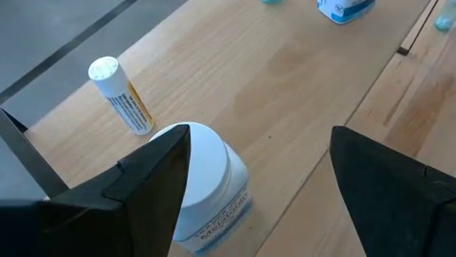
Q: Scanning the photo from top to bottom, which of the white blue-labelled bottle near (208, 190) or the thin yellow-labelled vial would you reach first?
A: the thin yellow-labelled vial
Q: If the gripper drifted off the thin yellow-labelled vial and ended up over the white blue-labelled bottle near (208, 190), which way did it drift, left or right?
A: right
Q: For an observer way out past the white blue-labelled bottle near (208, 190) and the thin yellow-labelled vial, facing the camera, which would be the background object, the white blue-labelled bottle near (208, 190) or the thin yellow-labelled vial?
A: the white blue-labelled bottle
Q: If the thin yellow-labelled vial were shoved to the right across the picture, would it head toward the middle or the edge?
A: the middle
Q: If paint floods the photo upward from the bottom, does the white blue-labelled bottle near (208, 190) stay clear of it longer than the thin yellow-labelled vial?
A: no
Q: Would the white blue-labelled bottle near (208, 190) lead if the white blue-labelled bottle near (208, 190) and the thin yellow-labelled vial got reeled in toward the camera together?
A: yes
